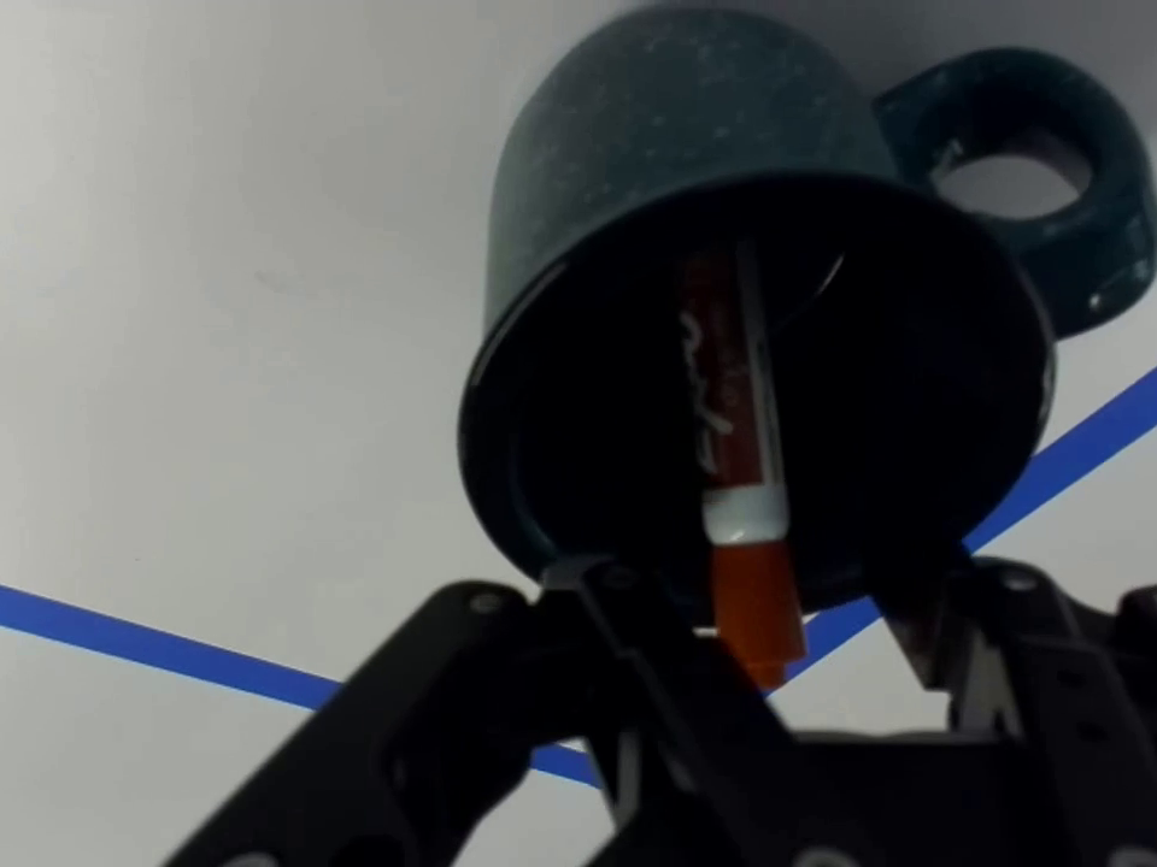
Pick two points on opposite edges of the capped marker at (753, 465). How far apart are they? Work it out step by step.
True size ≈ 1.5 cm
Edge pixels: (704, 472), (782, 462)
Apparent size = √((782 − 704)² + (472 − 462)²) = 79 px
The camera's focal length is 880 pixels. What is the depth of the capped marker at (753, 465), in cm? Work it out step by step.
Distance = focal length × true size / apparent size = 880 × 1.5 / 79 = 16.7 cm
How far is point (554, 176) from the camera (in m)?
0.152
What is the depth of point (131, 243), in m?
0.215
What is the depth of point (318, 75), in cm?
19.2
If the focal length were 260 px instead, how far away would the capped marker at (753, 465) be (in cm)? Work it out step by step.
Distance = focal length × true size / apparent size = 260 × 1.5 / 79 = 4.9 cm
